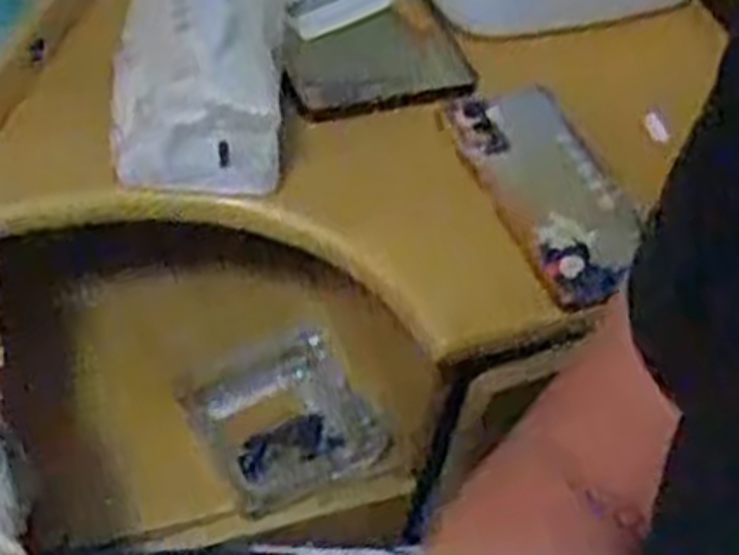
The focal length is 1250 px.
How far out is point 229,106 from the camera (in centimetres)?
67.9

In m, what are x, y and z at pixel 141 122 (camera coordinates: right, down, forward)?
(-0.123, -0.083, 0.681)

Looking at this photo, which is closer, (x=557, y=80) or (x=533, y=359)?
(x=533, y=359)

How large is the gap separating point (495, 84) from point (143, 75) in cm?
26.1

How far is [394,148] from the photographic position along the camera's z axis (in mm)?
870

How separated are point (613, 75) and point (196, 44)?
1.040 feet

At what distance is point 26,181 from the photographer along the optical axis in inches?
34.28

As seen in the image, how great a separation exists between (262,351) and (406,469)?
0.402 feet

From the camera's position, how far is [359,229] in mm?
873

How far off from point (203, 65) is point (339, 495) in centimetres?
27.9

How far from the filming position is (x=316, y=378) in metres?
0.82

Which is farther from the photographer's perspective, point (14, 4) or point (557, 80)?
point (557, 80)

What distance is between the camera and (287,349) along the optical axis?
82.8 cm

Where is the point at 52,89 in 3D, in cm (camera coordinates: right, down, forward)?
(-21.0, -12.4, 83.4)

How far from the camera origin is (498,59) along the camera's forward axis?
0.84 meters

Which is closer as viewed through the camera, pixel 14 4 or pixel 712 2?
pixel 14 4

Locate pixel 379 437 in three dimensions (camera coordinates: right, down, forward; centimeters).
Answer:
(0.6, 10.3, 79.9)

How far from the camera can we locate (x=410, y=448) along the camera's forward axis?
0.81 meters

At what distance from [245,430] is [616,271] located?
24.9cm

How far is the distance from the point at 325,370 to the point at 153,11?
252 mm

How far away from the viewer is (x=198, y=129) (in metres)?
0.68
